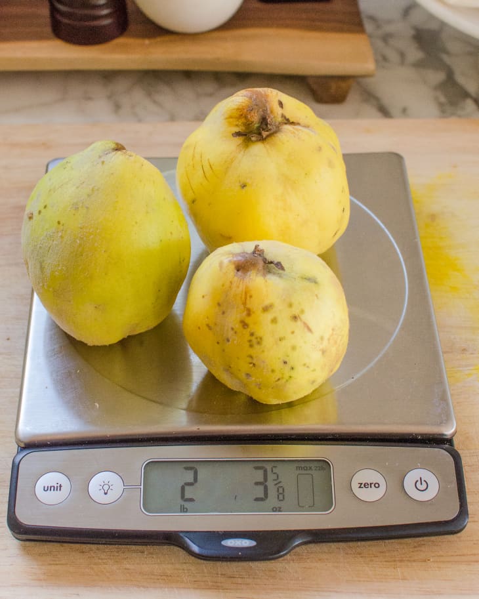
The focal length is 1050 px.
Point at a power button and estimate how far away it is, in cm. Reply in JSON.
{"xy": [421, 484], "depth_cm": 49.5}
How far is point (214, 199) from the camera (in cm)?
51.0
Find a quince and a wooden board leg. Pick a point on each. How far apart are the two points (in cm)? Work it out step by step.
Quince: pixel (104, 243), depth ≈ 47.5 cm
Wooden board leg: pixel (330, 88), depth ≈ 73.1 cm
Difference across the image ≈ 17.3 cm
Depth difference = 73.1 - 47.5 = 25.6 cm
Total distance = √(difference across the image² + depth difference²) = √(17.3² + 25.6²) = 30.9 cm
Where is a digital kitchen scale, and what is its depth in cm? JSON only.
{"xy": [244, 448], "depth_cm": 50.2}
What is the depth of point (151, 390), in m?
0.524
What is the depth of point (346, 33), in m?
0.724
